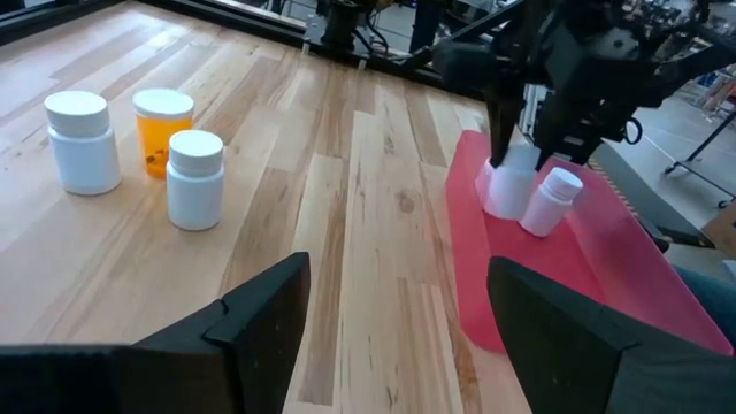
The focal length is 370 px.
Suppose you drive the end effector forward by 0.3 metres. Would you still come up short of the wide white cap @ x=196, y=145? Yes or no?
no

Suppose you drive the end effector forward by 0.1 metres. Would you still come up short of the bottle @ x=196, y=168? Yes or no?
yes

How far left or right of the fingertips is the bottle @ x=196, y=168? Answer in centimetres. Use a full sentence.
I need to move sideways to line up with the bottle @ x=196, y=168, and the move is 13.4 centimetres left.

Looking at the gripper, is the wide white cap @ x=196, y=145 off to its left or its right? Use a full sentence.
The lateral correction needed for the wide white cap @ x=196, y=145 is to the left.

